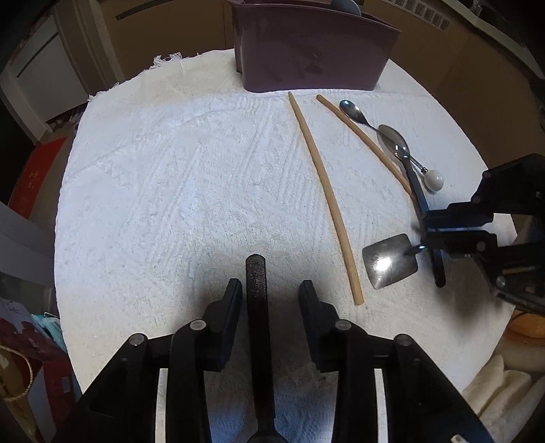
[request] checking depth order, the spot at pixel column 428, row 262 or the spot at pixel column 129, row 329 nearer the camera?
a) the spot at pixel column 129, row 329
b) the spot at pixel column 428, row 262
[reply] a)
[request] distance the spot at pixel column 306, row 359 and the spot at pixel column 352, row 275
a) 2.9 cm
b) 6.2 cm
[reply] b)
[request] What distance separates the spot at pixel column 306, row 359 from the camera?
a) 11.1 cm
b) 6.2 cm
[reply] a)
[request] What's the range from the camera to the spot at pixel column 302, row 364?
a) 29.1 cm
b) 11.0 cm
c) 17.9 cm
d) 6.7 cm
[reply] b)
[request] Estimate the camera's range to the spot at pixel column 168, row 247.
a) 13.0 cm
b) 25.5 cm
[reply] a)
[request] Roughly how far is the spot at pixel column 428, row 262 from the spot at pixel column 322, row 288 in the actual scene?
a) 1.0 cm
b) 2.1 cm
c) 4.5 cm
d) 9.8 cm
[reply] d)
